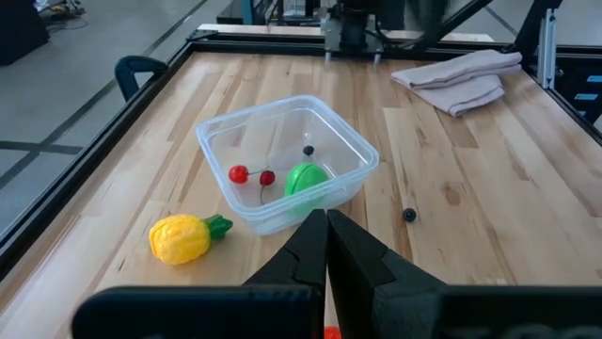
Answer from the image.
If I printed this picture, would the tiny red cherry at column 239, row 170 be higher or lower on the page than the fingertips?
Higher.
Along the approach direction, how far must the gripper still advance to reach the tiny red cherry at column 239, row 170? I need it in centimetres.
~26.7 cm.
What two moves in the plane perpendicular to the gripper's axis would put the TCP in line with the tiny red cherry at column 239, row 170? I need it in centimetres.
Left: 9.2 cm and down: 7.5 cm.
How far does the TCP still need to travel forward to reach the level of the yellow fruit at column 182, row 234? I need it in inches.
~6.1 in.
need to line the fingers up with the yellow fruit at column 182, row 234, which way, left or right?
Left.
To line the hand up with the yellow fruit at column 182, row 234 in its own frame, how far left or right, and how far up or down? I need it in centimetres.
Left: 12.6 cm and down: 9.9 cm.
